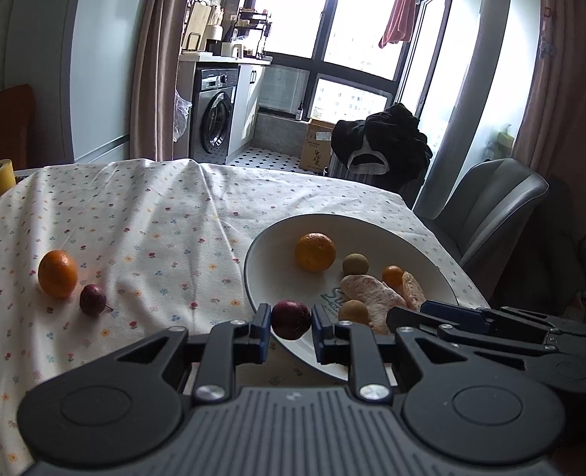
> Please estimate how far the surface at column 454, row 265 lies from the white bowl at column 280, row 234. Answer in centimeters.
Approximately 26.7 centimeters
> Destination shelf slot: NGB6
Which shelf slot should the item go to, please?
NGB6
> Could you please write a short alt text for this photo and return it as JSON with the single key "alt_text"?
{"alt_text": "A black robotic gripper holds a small dark round fruit over a table with a dish of assorted produce."}
> Quick one: depth of the surface at column 319, row 240? Answer in centimeters.
Approximately 26.6 centimeters
> Looking at this photo, would you say the dark purple passion fruit at column 291, row 318 is nearer to the camera than the white bowl at column 280, row 234?
Yes
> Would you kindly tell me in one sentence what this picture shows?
A black gripper is holding a dark round item near a white dish of fruit-like items on a table, with a washing machine and large windows in the background.
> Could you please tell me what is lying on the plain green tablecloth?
The tablecloth is actually white with small specks.
